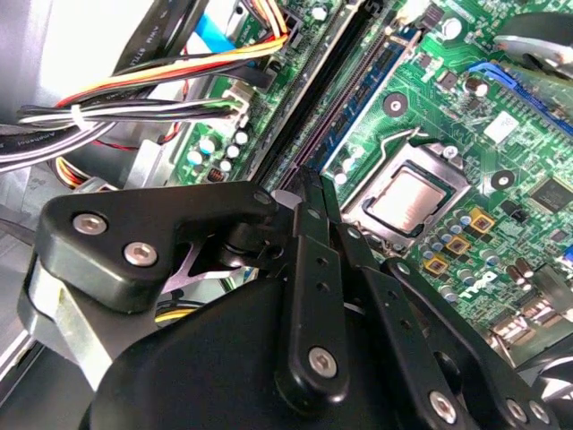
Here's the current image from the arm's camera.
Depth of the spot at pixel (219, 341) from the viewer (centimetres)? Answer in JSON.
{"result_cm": 6.7}
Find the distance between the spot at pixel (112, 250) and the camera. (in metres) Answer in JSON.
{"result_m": 0.072}
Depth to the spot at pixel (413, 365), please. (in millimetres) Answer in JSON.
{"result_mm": 75}
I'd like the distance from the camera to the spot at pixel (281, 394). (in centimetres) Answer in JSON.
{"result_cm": 6.3}
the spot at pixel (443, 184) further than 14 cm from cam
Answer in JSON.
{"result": true}
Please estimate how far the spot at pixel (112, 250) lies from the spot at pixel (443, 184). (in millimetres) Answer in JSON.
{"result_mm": 170}
